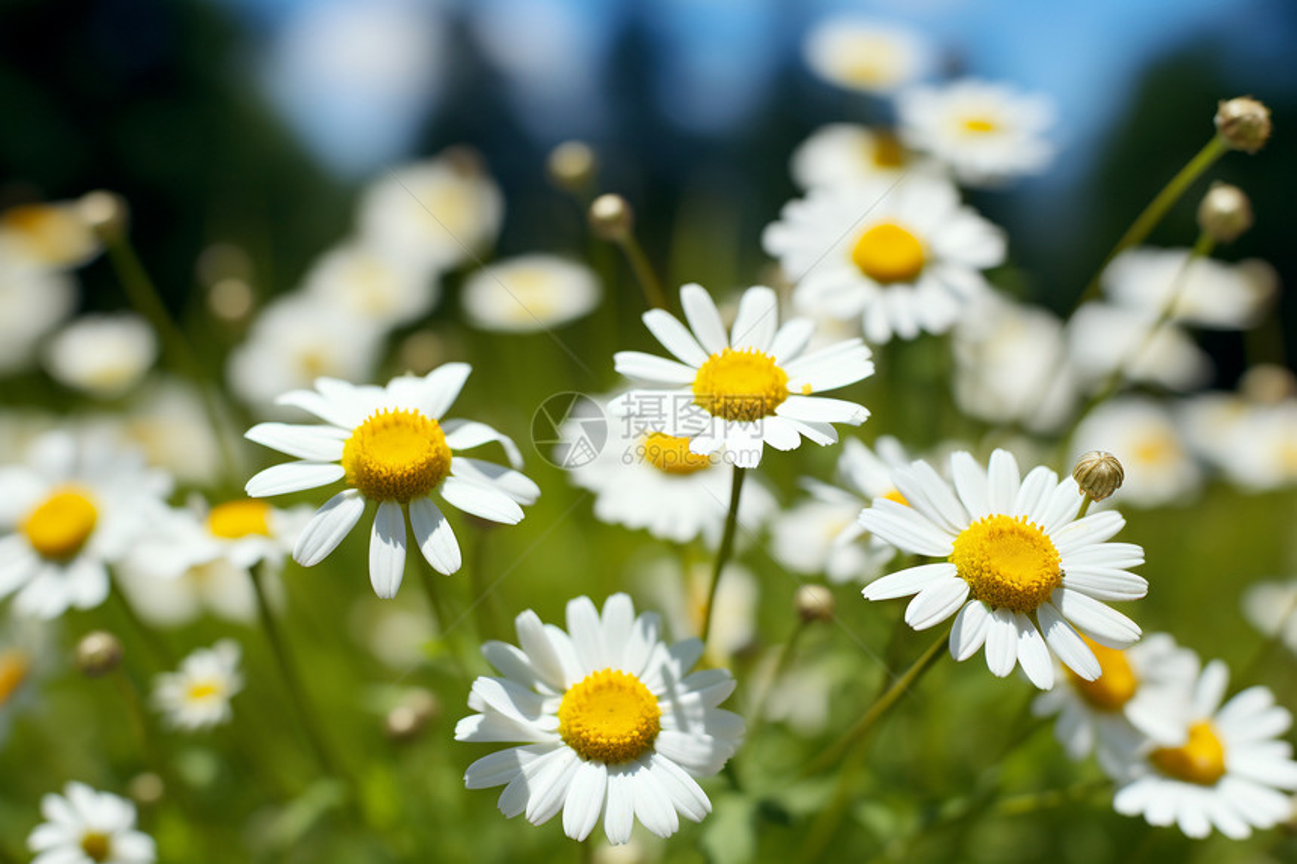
please estimate depth for the slender stalk at 291,679 18.6 cm
What's the actual width across the yellow pollen disc at 397,456? 1.4 cm
Would the white daisy flower at 391,469 go between two walls 7 cm apart? yes
What size is the blurred white flower at 886,254 along its longest edge? 4.1 cm
Which of these is closer to the viewer: the yellow pollen disc at 397,456 or the blurred white flower at 886,254? the yellow pollen disc
Could you tell me how long the white petal at 293,478 is in the real world? 1.4 cm
